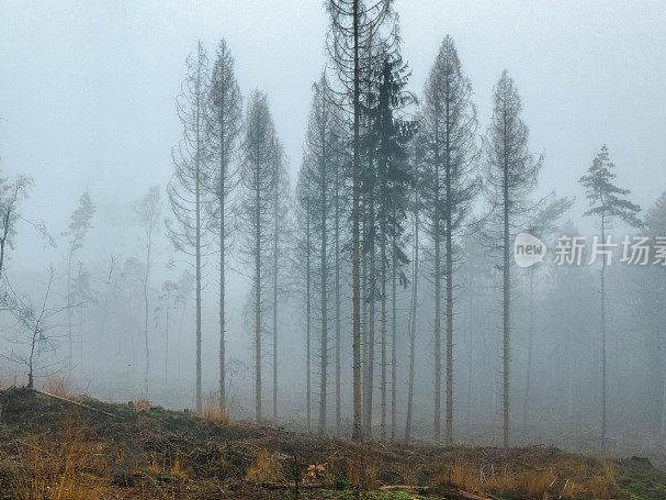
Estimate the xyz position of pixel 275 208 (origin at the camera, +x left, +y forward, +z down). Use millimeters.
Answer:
(3524, 24333, -2577)

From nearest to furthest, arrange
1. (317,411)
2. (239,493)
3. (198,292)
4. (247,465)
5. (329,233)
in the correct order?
(239,493), (247,465), (198,292), (329,233), (317,411)

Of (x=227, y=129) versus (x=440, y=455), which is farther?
(x=227, y=129)

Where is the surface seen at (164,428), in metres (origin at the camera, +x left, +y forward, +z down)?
(3.74, 8.69, 3.91)

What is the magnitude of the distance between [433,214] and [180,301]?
41027mm

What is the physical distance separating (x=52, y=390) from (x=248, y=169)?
12383 mm

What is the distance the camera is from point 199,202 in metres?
18.3

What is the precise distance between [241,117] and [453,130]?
921 centimetres

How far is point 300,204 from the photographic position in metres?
22.6

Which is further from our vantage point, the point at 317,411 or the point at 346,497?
the point at 317,411

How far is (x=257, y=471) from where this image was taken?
5.75 meters

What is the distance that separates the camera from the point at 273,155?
19692mm

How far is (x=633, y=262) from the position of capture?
106ft

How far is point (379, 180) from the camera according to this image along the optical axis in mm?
15451

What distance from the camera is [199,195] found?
60.1 feet

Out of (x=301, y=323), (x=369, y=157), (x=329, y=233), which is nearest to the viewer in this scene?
(x=369, y=157)

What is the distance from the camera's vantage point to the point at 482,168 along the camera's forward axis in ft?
60.0

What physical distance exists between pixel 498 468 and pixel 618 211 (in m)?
20.7

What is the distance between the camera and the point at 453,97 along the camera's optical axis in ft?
54.5

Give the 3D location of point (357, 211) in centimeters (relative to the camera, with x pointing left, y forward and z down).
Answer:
(-66, 1133, -110)

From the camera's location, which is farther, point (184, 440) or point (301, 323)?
point (301, 323)

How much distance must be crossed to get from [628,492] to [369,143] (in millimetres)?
11597

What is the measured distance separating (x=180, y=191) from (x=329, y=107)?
7.85 meters
